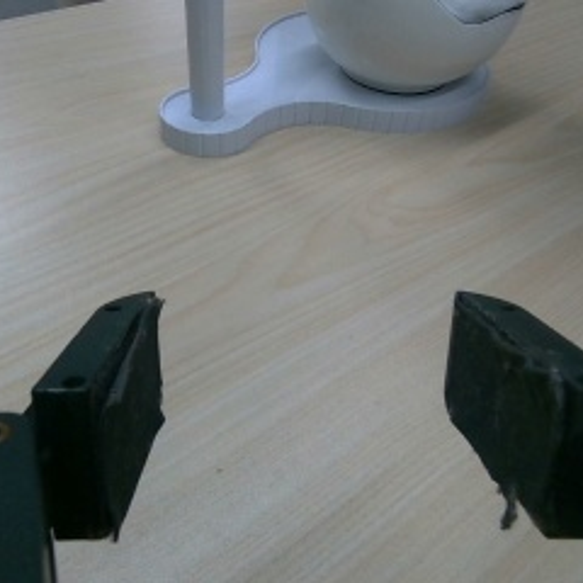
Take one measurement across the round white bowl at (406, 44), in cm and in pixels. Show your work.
True size ≈ 10.6 cm
Opposite edges: (321, 46), (501, 46)
Size in the image = 501 − 321 = 180 px
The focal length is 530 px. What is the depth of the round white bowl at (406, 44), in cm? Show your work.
Depth = focal length × true size ÷ size in the image = 530 × 10.6 ÷ 180 = 31.2 cm
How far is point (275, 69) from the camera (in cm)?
35.6
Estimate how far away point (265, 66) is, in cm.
36.0
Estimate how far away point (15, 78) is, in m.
0.358
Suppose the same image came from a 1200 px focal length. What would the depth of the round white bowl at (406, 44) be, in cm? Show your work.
Depth = focal length × true size ÷ size in the image = 1200 × 10.6 ÷ 180 = 70.7 cm
